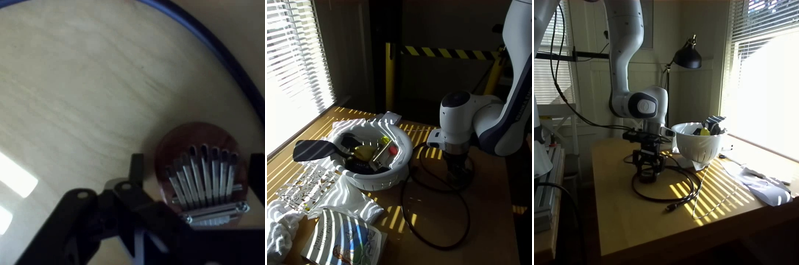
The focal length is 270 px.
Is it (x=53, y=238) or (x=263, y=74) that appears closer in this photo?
(x=53, y=238)

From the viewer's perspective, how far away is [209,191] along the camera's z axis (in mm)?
138

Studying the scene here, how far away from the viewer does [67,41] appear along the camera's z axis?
159 millimetres

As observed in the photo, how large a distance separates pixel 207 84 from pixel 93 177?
8.9 cm

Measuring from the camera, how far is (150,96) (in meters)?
0.16

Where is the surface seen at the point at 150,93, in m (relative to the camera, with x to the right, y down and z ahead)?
(0.011, -0.023, 0.160)

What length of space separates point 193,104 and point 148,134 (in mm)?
32

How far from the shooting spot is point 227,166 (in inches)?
5.51

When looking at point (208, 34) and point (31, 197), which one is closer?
point (208, 34)

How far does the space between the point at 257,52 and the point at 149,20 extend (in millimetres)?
66

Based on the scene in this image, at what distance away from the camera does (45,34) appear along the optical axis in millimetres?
159

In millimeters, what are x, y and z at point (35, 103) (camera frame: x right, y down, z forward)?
(-57, -17, 164)

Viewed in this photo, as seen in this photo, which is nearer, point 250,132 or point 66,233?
point 66,233

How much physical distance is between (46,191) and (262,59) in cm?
15.2

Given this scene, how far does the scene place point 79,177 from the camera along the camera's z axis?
168mm

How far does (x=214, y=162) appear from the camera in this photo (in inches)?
5.45

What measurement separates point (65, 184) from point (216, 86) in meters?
0.11

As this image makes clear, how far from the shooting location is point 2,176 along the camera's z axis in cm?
17.0

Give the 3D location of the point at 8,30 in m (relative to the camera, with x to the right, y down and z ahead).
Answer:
(-0.071, -0.059, 0.160)

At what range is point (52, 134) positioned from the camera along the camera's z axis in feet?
0.54

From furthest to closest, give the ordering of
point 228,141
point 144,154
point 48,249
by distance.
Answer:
1. point 144,154
2. point 228,141
3. point 48,249

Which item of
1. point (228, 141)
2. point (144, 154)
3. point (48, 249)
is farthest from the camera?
point (144, 154)

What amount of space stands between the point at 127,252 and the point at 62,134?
81 millimetres
